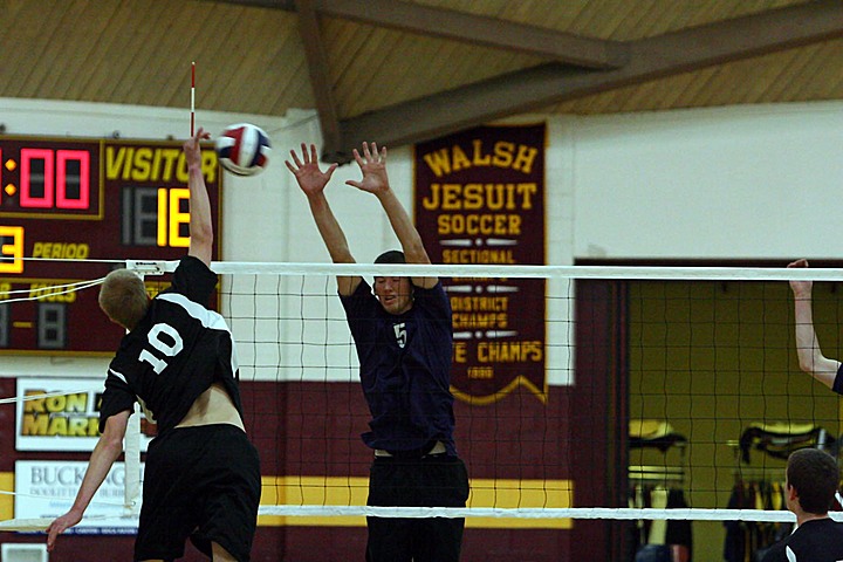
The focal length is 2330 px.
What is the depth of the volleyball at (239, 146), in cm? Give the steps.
Endpoints: (215, 149), (271, 149)
Physical span ≈ 31.6 cm
Span in the image = 271 - 215 = 56 px
Depth = focal length · physical span / span in the image = 2330 · 31.6 / 56 = 1314.8 cm
